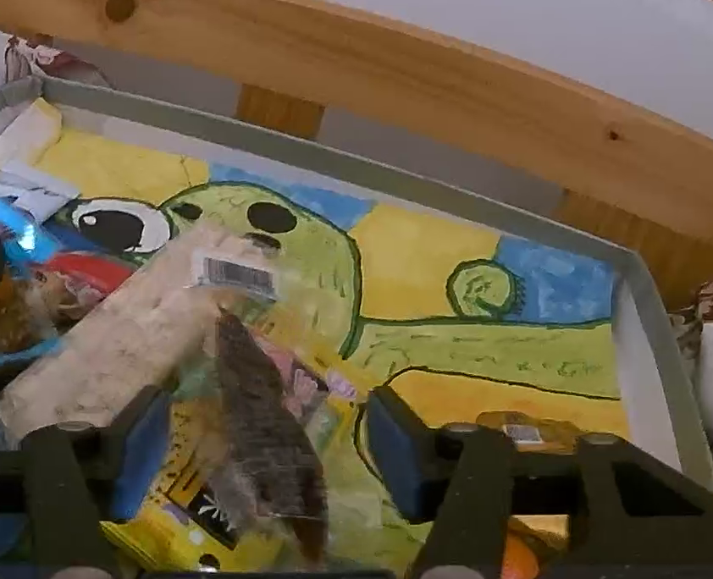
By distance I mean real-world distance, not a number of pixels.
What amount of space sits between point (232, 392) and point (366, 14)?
0.745 ft

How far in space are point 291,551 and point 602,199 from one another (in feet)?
0.84

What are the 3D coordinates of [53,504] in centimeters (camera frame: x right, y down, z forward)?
(-3.6, 2.7, 6.7)

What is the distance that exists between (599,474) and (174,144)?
0.30 m

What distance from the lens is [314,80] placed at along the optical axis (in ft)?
1.07

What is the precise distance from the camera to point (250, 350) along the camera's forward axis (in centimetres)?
19.2

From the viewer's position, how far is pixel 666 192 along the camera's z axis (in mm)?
316

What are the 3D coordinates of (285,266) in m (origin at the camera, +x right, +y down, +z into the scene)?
(-0.032, -0.010, 0.284)

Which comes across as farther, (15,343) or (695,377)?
(695,377)

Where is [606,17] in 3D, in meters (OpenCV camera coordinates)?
(0.162, -0.165, 0.348)

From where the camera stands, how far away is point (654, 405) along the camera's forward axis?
0.25 meters

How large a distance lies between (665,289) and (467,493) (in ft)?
1.00

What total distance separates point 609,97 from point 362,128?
136 millimetres

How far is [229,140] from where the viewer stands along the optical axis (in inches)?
12.80

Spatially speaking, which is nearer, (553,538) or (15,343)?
(553,538)

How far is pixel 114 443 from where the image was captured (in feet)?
0.31

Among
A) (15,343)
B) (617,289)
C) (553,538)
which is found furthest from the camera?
(617,289)

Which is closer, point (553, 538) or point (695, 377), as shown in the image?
point (553, 538)

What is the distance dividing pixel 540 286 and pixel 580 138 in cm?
8.2

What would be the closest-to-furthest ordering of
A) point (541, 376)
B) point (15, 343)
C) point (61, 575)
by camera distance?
1. point (61, 575)
2. point (15, 343)
3. point (541, 376)

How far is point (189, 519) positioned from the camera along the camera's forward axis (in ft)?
0.50

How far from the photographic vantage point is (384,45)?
0.31 m

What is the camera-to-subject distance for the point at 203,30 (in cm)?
32.3
